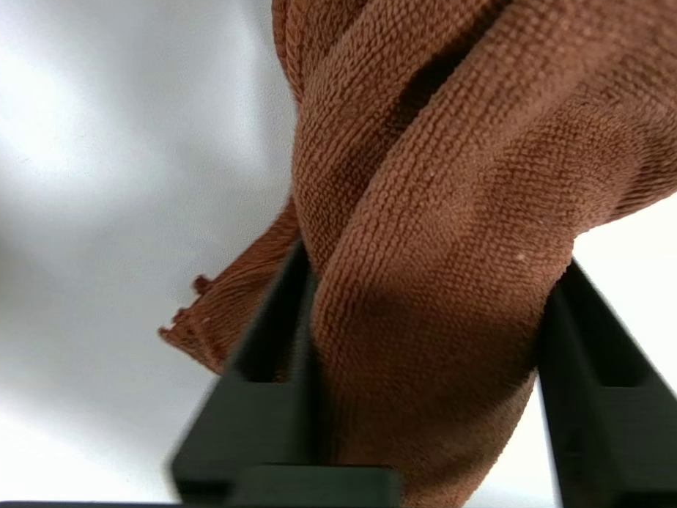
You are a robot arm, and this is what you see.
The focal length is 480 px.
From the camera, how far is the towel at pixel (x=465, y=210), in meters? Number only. 0.092
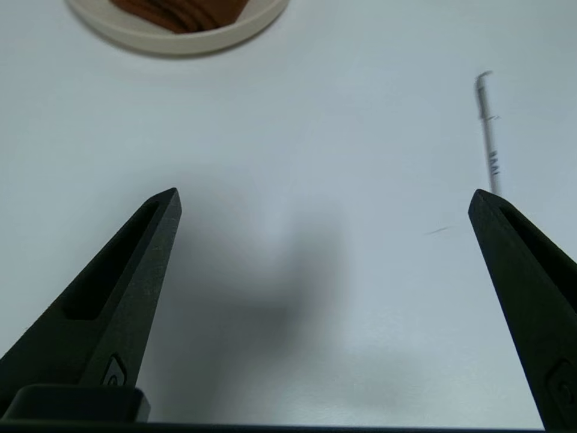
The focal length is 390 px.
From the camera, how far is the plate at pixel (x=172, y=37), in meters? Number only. 0.297
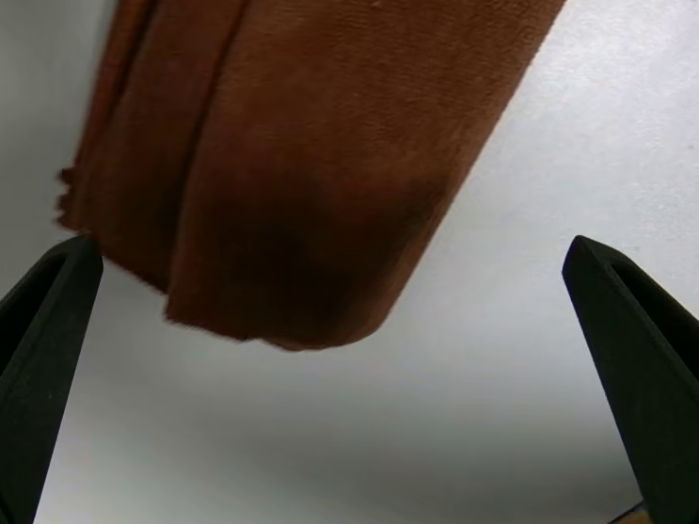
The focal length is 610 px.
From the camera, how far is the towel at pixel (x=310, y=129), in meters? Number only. 0.154
